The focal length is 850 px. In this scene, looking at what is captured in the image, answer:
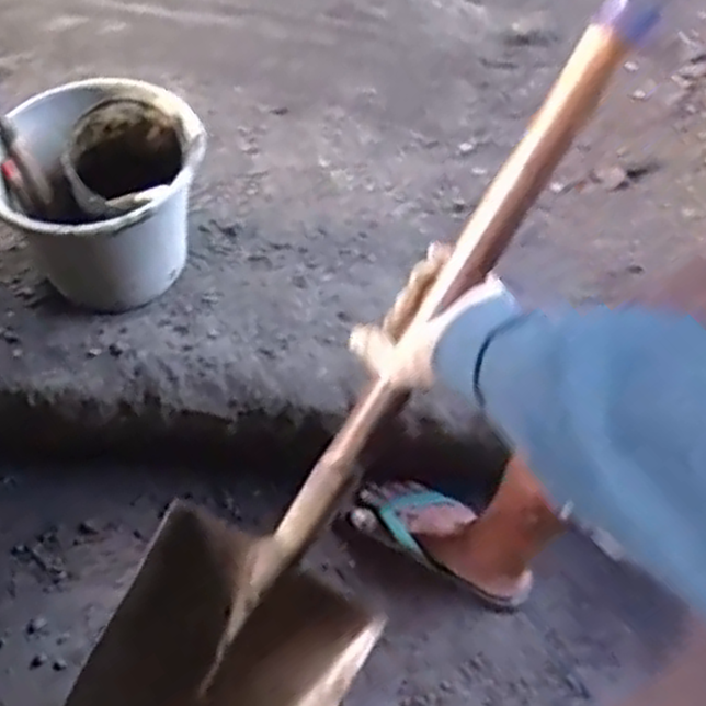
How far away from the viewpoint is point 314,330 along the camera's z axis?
42.83 inches

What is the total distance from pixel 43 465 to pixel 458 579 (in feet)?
1.884

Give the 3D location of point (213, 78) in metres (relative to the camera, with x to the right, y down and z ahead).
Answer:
(-0.223, -0.432, 1.318)

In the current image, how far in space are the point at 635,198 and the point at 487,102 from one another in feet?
0.902

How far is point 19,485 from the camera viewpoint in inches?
43.51

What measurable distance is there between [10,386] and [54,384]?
0.053m

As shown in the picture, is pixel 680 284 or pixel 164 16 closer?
pixel 680 284

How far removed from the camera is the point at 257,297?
111.7 centimetres

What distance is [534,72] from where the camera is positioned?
1.429 meters

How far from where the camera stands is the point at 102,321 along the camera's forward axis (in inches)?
41.37

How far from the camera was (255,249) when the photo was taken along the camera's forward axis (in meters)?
1.163

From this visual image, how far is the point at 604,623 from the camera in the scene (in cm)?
115.6

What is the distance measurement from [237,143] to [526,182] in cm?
68.0

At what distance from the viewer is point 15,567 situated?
1.064 metres

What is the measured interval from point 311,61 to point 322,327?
520 millimetres

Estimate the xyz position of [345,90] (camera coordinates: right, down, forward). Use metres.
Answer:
(-0.018, -0.413, 1.356)

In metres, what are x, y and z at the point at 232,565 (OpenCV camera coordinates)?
(-0.117, 0.201, 0.806)

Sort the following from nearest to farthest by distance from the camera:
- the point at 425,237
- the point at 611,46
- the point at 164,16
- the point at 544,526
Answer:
the point at 611,46, the point at 544,526, the point at 425,237, the point at 164,16

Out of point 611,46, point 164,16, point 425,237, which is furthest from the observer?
point 164,16

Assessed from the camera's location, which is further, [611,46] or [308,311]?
[308,311]

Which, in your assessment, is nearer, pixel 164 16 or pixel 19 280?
pixel 19 280

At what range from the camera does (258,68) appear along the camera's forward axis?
1.350 m

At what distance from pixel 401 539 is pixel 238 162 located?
1.905 ft
